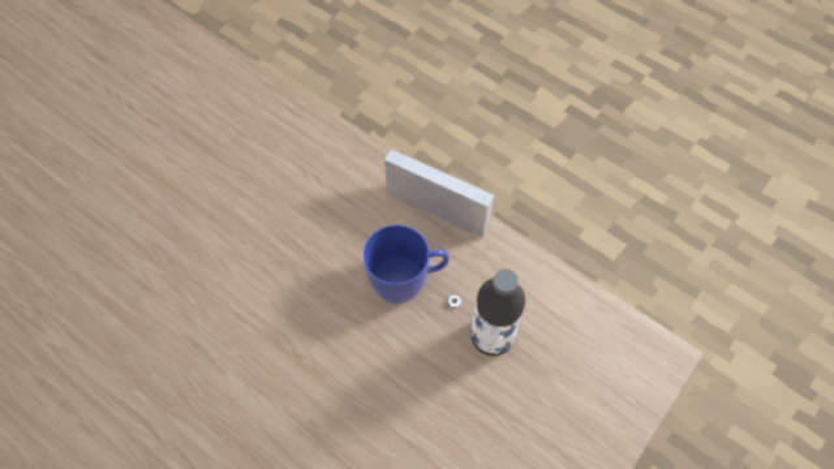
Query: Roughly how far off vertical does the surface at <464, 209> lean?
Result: About 0°.
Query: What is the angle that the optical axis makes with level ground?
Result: About 62°.
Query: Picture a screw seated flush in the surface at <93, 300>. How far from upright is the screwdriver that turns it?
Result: About 0°.
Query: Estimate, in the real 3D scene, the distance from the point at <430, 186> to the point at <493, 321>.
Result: About 24.8 cm.
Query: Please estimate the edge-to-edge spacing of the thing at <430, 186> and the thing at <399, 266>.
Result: About 7.5 cm.
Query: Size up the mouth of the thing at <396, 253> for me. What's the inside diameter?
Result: About 9.0 cm.
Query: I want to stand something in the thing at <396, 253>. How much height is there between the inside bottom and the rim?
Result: About 8.6 cm.
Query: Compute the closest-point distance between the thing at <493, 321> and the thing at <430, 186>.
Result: About 12.7 cm.
